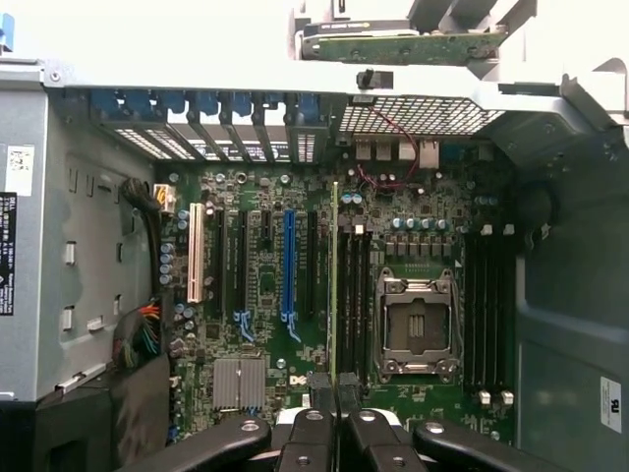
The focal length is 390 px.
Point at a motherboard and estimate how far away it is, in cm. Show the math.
Pixel: (368, 267)
Endpoints: (174, 290), (510, 292)
Apparent size = √((510 − 174)² + (292 − 290)²) = 336 px
True size ≈ 30.4 cm
Depth = focal length × true size ÷ apparent size = 390 × 30.4 ÷ 336 = 35.3 cm
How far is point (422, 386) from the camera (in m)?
0.35
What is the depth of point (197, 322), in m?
0.34
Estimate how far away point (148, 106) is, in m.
0.24
